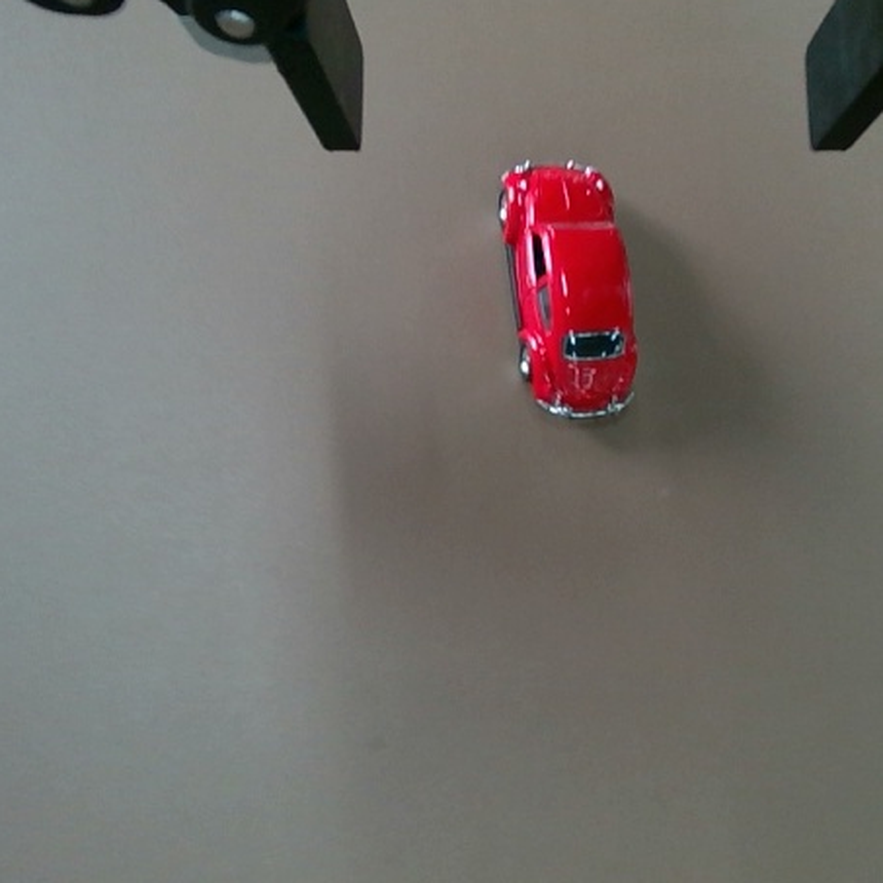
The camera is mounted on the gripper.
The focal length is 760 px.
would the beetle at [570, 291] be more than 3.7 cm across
yes
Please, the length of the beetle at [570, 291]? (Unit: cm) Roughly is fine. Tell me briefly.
The estimated length of the beetle at [570, 291] is 10 cm.
